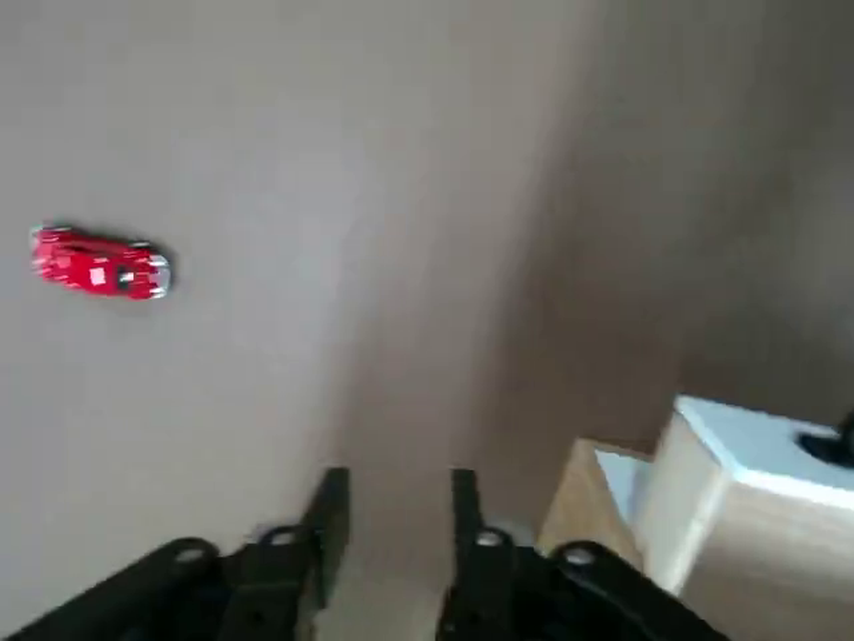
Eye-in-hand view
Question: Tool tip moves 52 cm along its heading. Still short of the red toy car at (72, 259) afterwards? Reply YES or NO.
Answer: NO

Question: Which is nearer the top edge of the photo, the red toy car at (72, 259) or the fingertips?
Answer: the red toy car at (72, 259)

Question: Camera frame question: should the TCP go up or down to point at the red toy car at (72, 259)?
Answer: up

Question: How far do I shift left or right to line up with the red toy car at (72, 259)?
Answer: 28.4 cm left

